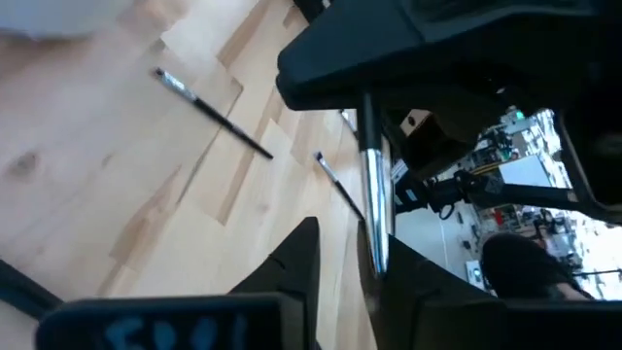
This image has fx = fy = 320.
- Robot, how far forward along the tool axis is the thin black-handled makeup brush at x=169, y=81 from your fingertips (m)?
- 0.173 meters in the pointing direction.
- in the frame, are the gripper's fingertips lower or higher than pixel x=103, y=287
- The gripper's fingertips are higher in the frame.
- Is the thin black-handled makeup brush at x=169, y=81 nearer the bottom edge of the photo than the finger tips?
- No.
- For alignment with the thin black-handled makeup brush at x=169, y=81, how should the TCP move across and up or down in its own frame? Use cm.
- Move 13.0 centimeters to the left and 4.2 centimeters up.
